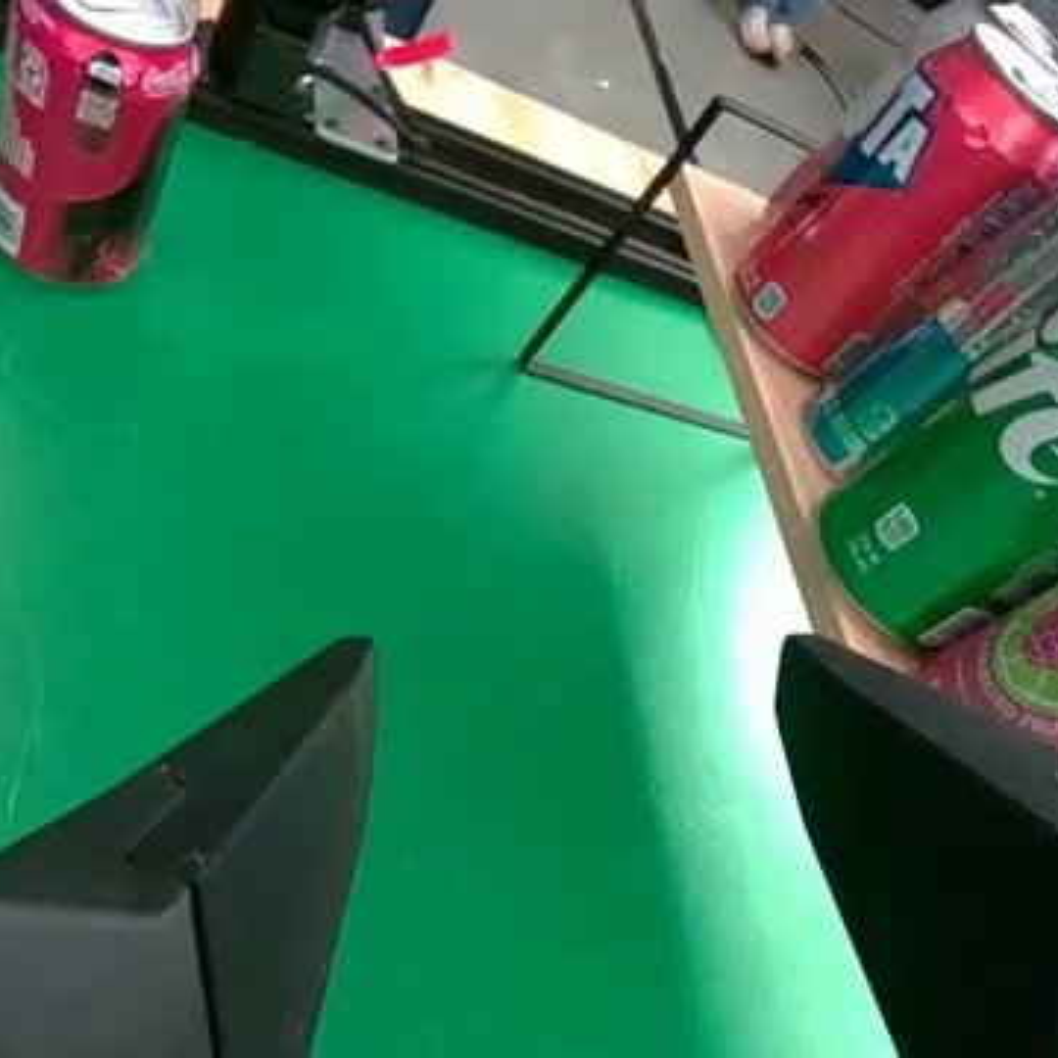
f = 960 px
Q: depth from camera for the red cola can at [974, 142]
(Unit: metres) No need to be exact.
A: ~0.31 m
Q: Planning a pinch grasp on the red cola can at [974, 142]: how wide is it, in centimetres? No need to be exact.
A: ~6 cm
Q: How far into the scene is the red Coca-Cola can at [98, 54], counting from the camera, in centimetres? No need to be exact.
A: ~33 cm
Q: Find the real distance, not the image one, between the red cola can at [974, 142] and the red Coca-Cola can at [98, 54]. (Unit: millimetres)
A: ~295 mm
